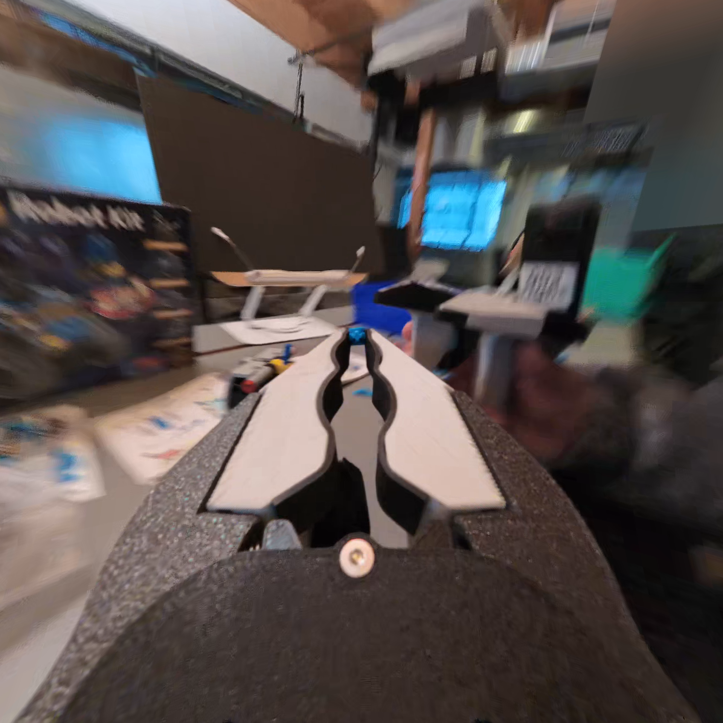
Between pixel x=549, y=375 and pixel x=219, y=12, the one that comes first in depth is pixel x=549, y=375.
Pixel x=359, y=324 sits 79.7 cm from the camera.
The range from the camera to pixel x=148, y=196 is 330.7 cm.
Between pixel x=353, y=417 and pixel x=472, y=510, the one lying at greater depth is pixel x=353, y=417.
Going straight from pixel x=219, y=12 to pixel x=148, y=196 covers 194.8 cm.
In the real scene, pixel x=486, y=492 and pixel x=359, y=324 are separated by 74.3 cm, point to point.
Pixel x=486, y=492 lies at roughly 6.6 cm from the camera.
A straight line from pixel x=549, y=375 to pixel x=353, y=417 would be 22.4 cm long.
